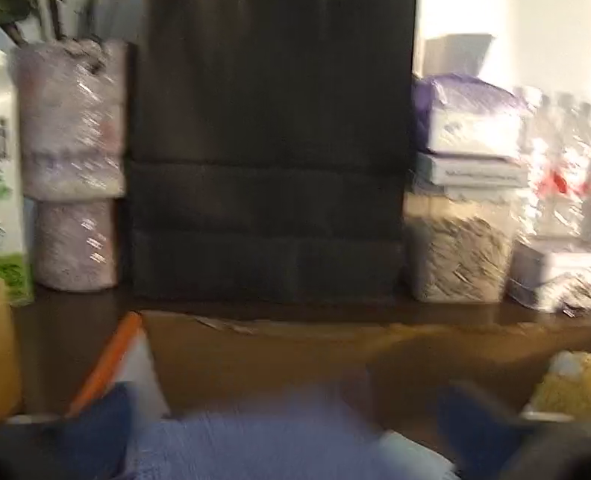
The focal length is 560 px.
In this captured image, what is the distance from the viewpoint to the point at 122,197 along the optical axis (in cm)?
51.3

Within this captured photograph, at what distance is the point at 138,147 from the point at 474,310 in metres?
0.355

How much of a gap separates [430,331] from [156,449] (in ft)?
0.577

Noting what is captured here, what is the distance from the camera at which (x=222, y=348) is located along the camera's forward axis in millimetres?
310

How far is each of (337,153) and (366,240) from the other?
0.085m

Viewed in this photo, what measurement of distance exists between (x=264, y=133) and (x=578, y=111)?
0.392 meters

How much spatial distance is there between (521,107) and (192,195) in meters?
0.316

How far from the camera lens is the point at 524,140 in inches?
23.56

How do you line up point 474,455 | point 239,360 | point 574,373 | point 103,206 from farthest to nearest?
1. point 103,206
2. point 239,360
3. point 574,373
4. point 474,455

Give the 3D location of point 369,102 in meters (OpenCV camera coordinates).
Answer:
(0.066, -0.123, 0.486)

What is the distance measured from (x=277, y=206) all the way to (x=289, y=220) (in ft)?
0.056

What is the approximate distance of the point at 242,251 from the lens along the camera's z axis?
0.512 m

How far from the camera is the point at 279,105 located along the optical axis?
1.599ft

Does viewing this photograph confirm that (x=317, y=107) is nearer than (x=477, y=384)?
No

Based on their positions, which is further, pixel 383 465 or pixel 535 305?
pixel 535 305

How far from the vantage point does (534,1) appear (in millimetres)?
577

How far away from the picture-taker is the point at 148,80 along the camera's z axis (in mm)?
473

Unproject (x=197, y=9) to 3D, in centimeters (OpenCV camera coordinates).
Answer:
(-8.7, -20.7, 46.6)

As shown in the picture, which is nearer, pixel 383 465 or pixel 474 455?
pixel 474 455

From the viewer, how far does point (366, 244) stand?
0.517 meters

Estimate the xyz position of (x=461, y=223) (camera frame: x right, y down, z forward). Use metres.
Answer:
(0.159, -0.016, 0.519)

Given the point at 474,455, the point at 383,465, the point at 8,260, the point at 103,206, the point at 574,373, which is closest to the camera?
the point at 474,455

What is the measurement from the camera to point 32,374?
1.180 ft
